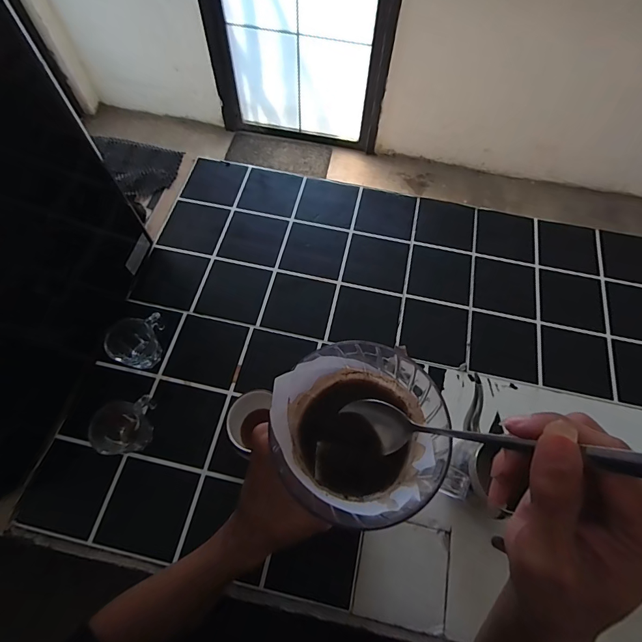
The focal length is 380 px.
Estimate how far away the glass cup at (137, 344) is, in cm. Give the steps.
Edges: (103, 344), (161, 344)
Actual size ≈ 7.6 cm
Size in the image = 161 - 103 = 58 px
Distance from the camera = focal length · actual size / size in the image = 380 · 7.6 / 58 = 49.8 cm
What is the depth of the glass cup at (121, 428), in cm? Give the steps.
Edges: (88, 429), (153, 429)
Actual size ≈ 7.9 cm
Size in the image = 153 - 88 = 65 px
Distance from the camera = focal length · actual size / size in the image = 380 · 7.9 / 65 = 46.2 cm
